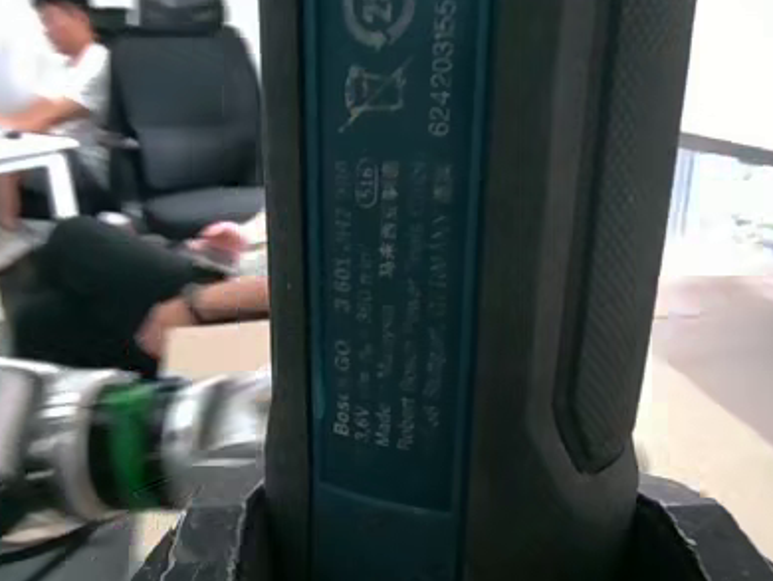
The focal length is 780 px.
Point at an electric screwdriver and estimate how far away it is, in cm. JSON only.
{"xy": [472, 84], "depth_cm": 5.6}
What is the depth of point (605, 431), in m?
0.066
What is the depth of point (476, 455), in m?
0.064
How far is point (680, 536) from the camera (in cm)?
7.2
